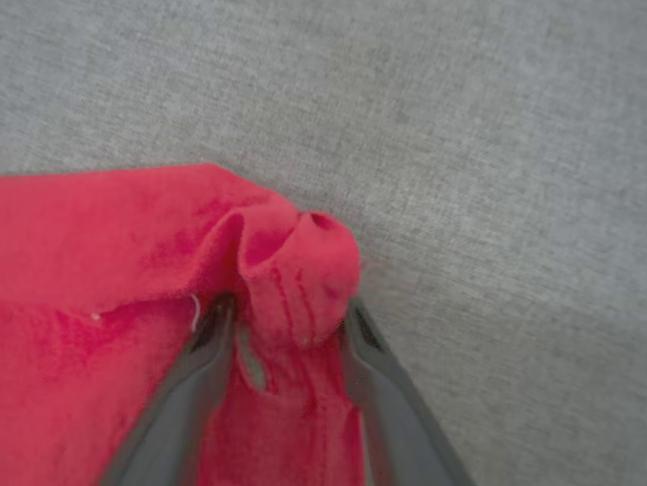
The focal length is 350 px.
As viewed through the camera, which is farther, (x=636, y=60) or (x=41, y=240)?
(x=636, y=60)

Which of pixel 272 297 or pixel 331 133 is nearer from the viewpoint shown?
pixel 272 297

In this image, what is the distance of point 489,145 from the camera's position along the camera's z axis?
107mm

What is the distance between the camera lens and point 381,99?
0.10 meters

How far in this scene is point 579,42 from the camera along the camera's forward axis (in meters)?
0.11

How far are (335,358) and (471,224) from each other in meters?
0.05

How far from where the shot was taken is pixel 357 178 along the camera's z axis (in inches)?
4.03

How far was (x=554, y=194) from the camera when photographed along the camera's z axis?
107 mm

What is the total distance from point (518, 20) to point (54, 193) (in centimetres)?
15.1

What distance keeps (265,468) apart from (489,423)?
6.3cm

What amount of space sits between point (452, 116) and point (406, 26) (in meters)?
0.03

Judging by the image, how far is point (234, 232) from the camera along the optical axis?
86 mm

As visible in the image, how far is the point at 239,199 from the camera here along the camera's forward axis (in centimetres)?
9.5

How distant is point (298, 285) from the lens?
0.08m

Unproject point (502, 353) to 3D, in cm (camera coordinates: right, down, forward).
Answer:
(4.9, 3.0, 10.1)

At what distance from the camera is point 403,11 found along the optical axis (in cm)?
10.9

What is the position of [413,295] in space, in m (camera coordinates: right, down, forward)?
(0.025, 0.014, 0.100)

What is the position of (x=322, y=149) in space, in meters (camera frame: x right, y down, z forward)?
(0.000, -0.027, 0.102)

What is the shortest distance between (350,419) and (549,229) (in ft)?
0.25

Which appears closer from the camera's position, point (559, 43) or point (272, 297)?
point (272, 297)

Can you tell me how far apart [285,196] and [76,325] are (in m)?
0.07
